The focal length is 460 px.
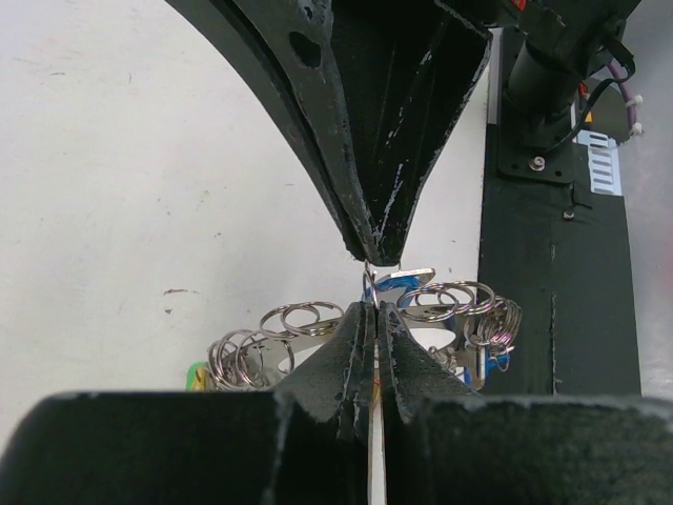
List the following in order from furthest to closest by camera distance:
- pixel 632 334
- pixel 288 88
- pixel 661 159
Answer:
pixel 661 159
pixel 632 334
pixel 288 88

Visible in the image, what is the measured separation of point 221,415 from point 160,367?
332 millimetres

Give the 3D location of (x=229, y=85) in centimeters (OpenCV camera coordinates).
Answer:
(-9.9, -15.7, 44.2)

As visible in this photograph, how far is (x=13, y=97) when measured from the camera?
43.7 cm

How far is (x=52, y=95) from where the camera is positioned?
0.44 metres

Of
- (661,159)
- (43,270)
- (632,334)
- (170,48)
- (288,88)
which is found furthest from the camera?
(170,48)

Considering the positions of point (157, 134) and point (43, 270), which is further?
point (157, 134)

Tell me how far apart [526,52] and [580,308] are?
220 mm

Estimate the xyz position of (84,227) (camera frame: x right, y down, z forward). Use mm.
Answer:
(-200, -20, 385)

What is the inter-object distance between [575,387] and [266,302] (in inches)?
9.48

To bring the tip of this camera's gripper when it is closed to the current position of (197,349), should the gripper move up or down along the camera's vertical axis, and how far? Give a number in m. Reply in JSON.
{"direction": "down", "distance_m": 0.051}

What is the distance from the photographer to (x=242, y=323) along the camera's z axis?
34.8 centimetres

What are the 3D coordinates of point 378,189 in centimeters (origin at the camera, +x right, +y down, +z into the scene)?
(1.3, -1.9, 13.8)

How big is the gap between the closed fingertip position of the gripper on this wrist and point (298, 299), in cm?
21.1

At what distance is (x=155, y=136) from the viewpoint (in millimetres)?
421

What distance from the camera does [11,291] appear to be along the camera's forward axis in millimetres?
363

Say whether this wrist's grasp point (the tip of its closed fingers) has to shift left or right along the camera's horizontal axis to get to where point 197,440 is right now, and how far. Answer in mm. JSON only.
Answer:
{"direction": "left", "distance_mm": 23}

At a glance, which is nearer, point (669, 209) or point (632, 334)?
point (632, 334)

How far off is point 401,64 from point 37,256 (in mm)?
358

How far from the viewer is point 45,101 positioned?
1.429 feet

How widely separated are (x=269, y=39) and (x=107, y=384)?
302 mm

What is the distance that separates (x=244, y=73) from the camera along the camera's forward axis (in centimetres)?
12.7

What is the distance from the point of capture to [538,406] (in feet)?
0.10

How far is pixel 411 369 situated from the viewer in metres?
0.09

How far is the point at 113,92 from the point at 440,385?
1.499ft

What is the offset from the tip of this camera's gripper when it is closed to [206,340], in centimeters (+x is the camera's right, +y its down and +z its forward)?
(-10.8, 4.5, 19.5)

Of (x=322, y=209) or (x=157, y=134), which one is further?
(x=157, y=134)
